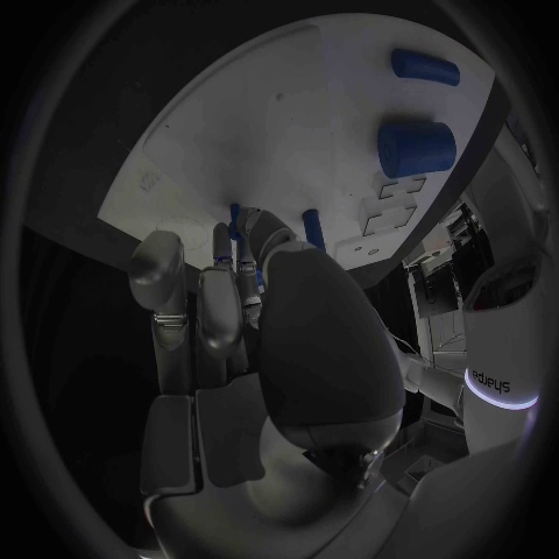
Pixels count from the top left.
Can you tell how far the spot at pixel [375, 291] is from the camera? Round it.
Roughly 111 cm.
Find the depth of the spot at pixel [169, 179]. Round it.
Close to 10 cm.
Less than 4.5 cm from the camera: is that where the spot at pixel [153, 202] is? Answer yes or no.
no
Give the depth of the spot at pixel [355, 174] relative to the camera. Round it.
It's roughly 12 cm from the lens.
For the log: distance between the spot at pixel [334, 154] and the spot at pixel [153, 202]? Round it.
They're about 16 cm apart.
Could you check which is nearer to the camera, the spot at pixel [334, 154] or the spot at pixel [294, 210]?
the spot at pixel [334, 154]
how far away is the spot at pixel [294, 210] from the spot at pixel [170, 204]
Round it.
Somewhere around 12 cm.
